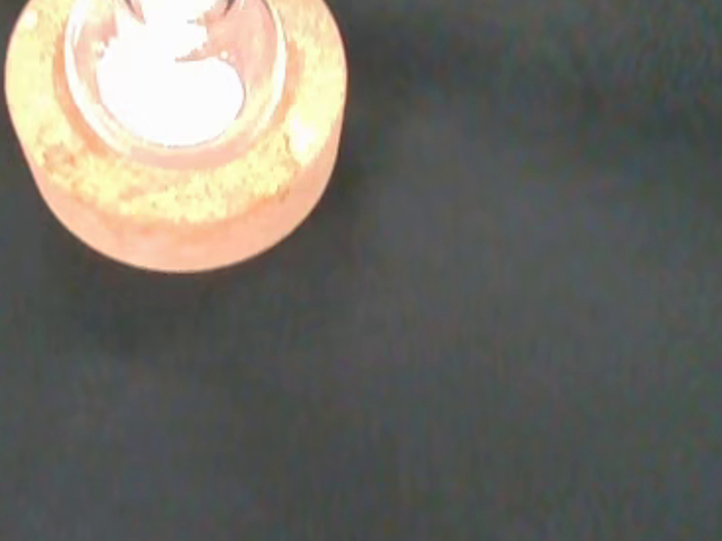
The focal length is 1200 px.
1. What's the as-the-crow-flies distance from point (437, 60) to point (579, 199)? I need it in centimeters. Number only.
5.2
2. So how much further back is point (437, 60) than point (213, 514), then? I need it in centimeters. Number only.
5.0
3. How much distance separates the camera from point (579, 199)? I need it in centimeters. Number only.
30.7
4. How far into the scene is point (709, 341), counting from the camera? I need it in centimeters. Number only.
29.7
5. From the camera's point of view, is point (508, 406) more than 60cm away? Return a boolean.
false
6. How far does point (290, 65) sit from point (709, 341)? I need it in centimeters. Number only.
12.0
7. Give me the range from the camera to point (290, 65). I need it in centimeters. Number only.
27.9
